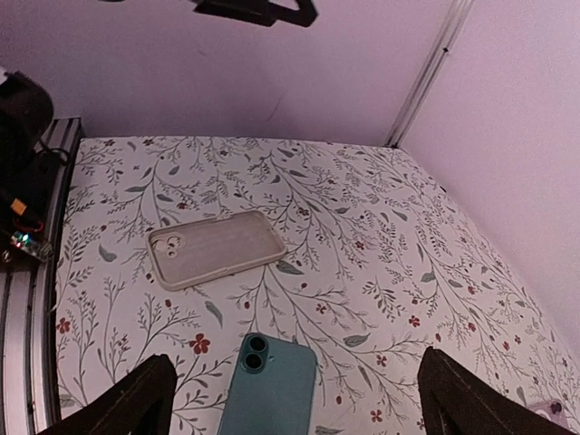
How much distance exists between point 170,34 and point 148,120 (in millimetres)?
161

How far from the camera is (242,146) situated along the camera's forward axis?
50.9 cm

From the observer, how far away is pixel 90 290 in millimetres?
246

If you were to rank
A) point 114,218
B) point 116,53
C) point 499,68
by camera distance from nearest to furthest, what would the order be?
1. point 114,218
2. point 116,53
3. point 499,68

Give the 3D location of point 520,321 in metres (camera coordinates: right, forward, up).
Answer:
(0.383, 0.397, -0.177)

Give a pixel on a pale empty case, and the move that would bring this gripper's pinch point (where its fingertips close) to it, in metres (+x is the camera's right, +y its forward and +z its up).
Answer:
(216, 246), offset (-0.084, 0.238, 0.018)

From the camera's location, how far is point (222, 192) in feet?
1.339

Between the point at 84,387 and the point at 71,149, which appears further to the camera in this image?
the point at 71,149

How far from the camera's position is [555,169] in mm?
428

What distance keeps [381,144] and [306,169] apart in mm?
373

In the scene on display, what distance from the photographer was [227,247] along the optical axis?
33.6 centimetres

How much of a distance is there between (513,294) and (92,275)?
0.629 m

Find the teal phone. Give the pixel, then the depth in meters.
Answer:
[266, 384], 0.237 meters

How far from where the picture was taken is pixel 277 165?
1.635ft

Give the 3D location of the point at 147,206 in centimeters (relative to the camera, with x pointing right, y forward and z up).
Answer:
(-17.5, 34.8, 1.1)

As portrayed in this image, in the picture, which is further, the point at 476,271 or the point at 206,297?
the point at 476,271

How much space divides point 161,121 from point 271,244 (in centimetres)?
33.2

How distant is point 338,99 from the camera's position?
0.636 meters

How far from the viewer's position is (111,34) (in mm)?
367
